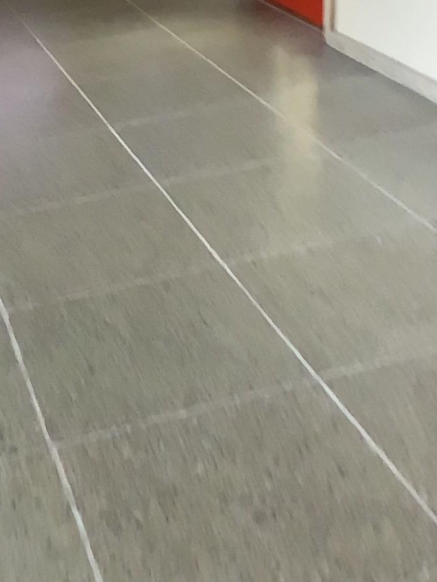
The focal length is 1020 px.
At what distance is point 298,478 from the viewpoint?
2281 mm

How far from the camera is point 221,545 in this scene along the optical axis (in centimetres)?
211

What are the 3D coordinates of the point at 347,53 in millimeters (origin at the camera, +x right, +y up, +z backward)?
(625, 1154, -4926)

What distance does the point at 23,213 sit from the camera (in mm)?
3545

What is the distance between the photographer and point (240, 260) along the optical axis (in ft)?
10.3

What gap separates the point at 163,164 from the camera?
3.85 metres

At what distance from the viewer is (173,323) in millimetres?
2864

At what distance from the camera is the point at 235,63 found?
4.91m

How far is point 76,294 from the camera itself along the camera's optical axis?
3029 millimetres

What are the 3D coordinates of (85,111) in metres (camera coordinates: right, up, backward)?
(-0.58, 0.79, -4.41)

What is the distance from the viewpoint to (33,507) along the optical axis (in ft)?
7.34
